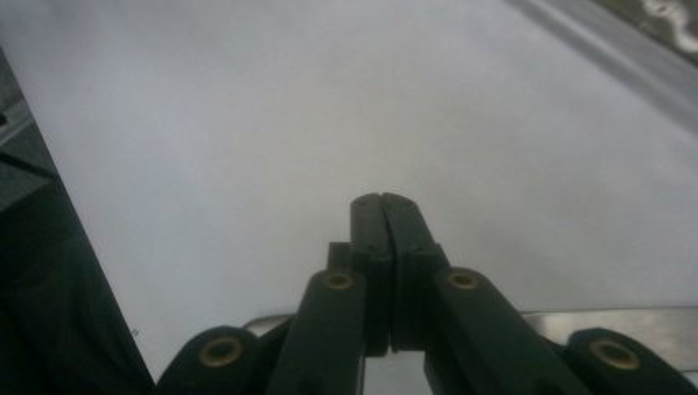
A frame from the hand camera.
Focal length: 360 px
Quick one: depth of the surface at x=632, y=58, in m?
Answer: Depth: 0.153 metres.
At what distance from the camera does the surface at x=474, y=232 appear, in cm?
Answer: It's 14.4 centimetres away.
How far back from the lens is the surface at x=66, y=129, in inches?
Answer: It's 7.7 inches away.
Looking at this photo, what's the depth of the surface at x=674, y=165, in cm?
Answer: Depth: 13.8 centimetres.
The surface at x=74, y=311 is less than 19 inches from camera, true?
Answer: Yes.
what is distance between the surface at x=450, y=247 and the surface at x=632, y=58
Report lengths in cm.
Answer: About 11.5 centimetres apart.
